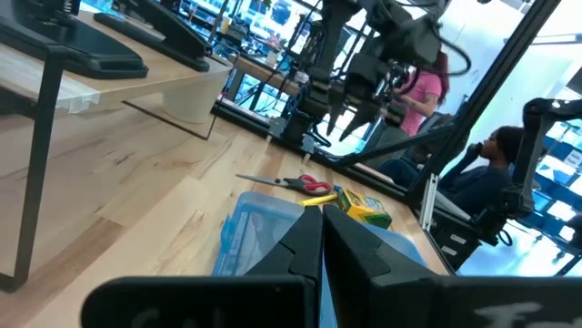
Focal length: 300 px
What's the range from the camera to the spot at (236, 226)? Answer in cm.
37.4 cm

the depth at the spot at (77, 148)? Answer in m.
0.385 m

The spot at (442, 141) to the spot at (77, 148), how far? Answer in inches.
29.4 in

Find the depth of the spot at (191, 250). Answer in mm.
321 mm

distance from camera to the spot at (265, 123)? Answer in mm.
786 mm

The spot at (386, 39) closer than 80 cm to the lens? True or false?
true

